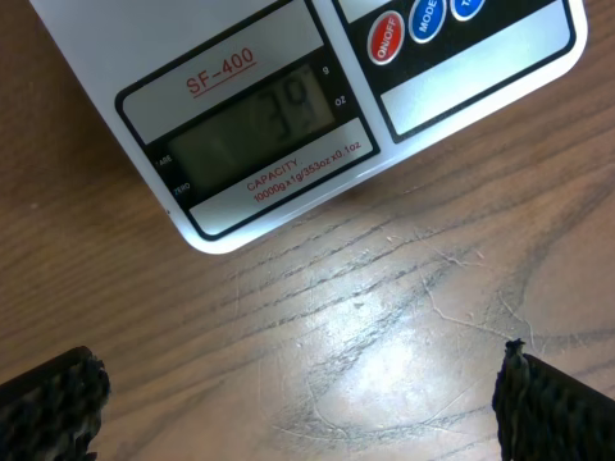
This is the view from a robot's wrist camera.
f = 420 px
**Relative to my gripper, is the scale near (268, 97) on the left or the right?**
Left.

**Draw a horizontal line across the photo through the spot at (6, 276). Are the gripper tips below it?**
Yes.

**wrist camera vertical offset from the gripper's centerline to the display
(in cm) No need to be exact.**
Up by 4cm.

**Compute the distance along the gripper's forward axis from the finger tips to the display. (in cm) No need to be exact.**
About 6cm.

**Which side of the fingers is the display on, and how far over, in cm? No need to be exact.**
Left by 2cm.

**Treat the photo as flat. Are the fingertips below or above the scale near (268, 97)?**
Below.

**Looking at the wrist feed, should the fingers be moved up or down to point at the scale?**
Up.

